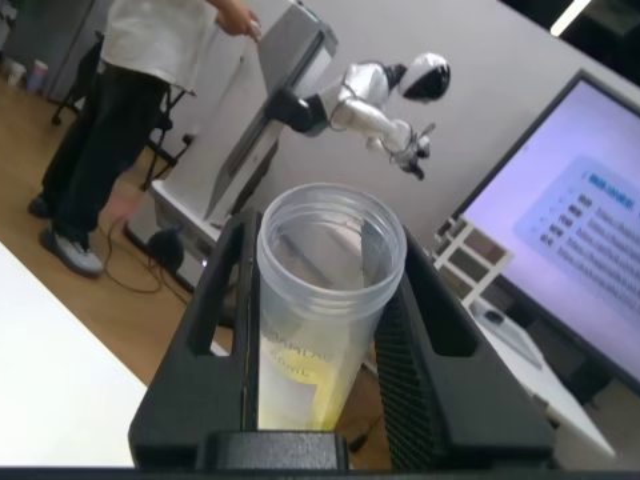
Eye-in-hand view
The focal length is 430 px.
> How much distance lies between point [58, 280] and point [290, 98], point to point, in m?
1.159
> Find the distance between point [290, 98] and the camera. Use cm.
183.4
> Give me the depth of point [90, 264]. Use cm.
155.4
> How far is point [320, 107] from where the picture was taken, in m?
1.867
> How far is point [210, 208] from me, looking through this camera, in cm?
199.5
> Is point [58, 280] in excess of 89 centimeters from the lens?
yes
